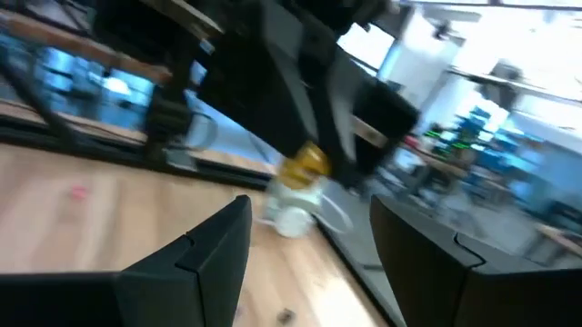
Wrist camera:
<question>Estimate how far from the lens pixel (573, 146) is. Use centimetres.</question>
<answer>It's 377.4 cm away.</answer>
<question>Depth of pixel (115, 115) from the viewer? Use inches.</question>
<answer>Looks like 99.3 in.</answer>
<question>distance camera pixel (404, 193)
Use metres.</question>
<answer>About 3.675 m from the camera.</answer>
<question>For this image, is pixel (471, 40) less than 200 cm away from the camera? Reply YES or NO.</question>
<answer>NO.</answer>
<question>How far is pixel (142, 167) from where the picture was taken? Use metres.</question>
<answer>Its depth is about 0.597 m.</answer>
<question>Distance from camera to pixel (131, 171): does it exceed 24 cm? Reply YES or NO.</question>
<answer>YES.</answer>
